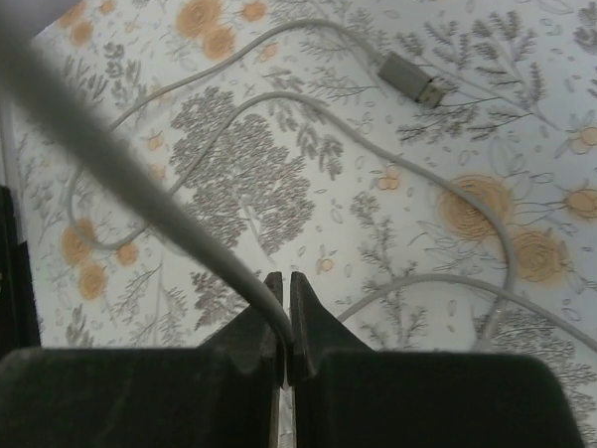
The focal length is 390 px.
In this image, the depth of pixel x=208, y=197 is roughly 29.0cm.
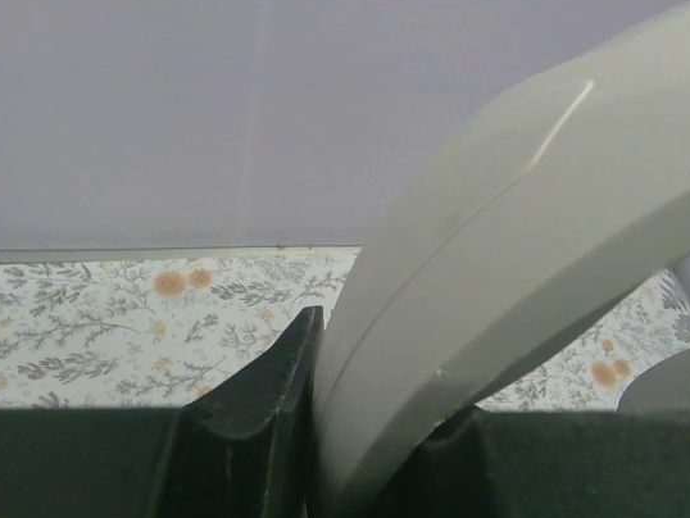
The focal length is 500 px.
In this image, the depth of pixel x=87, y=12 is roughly 43.4cm.
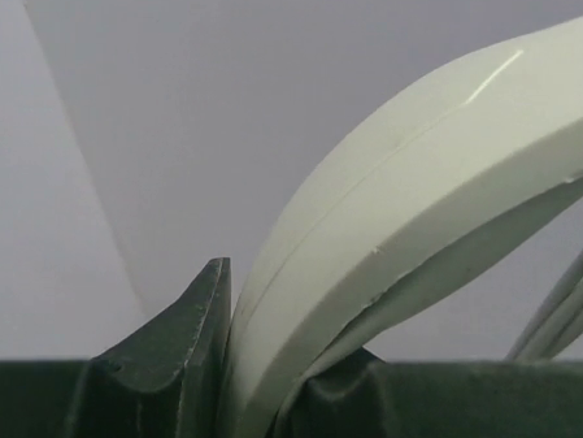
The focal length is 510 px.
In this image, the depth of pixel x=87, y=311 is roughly 58.2cm.
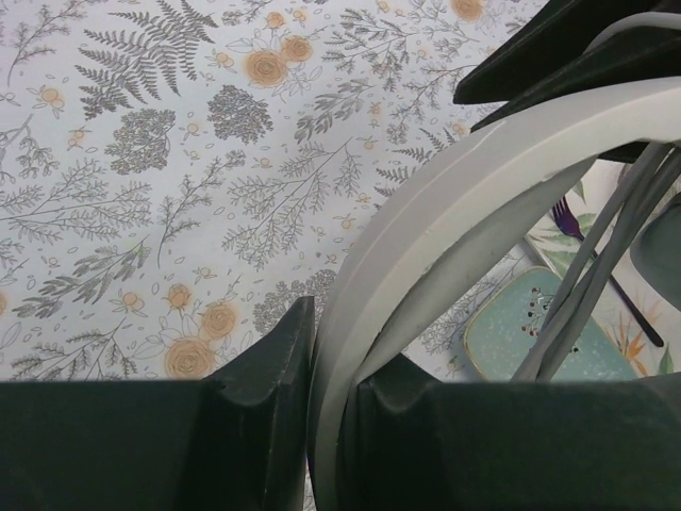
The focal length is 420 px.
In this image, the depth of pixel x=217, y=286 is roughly 36.4cm.
